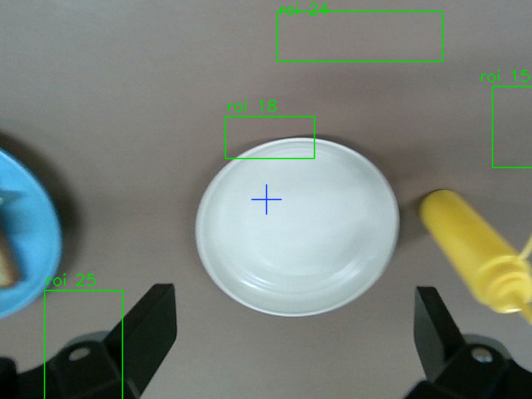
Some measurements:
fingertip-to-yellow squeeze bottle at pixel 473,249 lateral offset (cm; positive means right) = 13.3
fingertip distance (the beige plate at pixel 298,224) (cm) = 26.5
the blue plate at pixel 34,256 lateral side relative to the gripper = left
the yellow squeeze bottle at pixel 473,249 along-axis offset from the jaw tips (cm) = 16.5
